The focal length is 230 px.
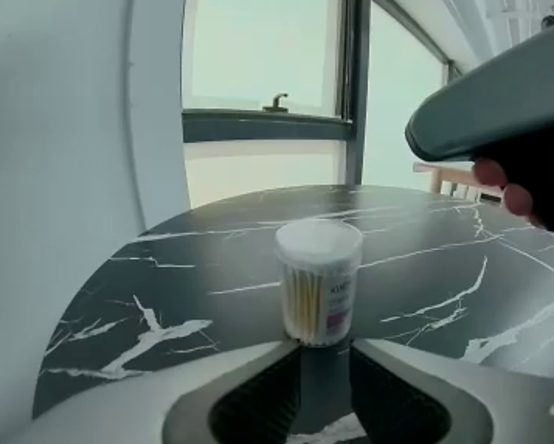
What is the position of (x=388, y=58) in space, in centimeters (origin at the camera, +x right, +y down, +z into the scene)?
(67.1, -107.0, 120.7)

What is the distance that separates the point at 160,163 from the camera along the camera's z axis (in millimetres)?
422

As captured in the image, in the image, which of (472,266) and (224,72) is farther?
(224,72)

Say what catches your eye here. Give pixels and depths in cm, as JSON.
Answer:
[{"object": "container", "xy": [318, 283], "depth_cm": 13.0}]

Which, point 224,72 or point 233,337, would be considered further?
point 224,72

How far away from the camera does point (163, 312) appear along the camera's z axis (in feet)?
0.638

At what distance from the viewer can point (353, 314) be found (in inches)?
6.97

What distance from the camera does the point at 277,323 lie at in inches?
6.97

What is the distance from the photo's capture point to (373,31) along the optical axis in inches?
41.90

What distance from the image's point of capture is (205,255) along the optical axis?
0.291 m

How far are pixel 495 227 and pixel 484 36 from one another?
2.577 meters

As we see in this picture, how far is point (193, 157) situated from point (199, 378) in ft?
2.653

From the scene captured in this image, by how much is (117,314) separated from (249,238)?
0.188 meters

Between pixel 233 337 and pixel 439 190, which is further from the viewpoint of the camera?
pixel 439 190

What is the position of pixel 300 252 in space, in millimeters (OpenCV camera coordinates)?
(13, 18, 134)

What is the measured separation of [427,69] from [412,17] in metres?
0.529

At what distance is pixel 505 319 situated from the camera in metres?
0.134

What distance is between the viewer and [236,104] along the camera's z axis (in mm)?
841
